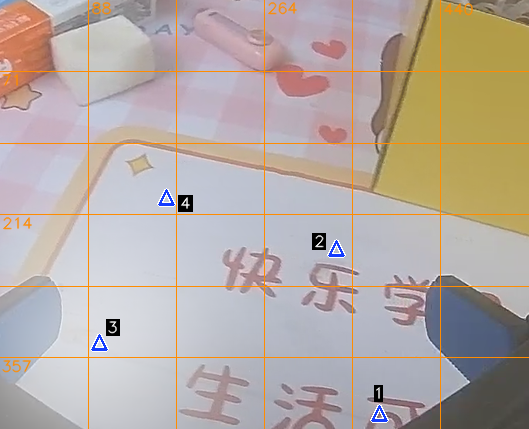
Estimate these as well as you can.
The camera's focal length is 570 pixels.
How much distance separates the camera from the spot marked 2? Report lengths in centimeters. 27.7
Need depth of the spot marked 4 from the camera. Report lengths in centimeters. 28.6
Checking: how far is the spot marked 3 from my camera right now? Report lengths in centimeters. 23.1
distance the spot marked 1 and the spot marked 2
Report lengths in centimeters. 8.6
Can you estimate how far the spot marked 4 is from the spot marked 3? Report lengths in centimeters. 8.6
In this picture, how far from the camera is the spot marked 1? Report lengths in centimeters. 22.4
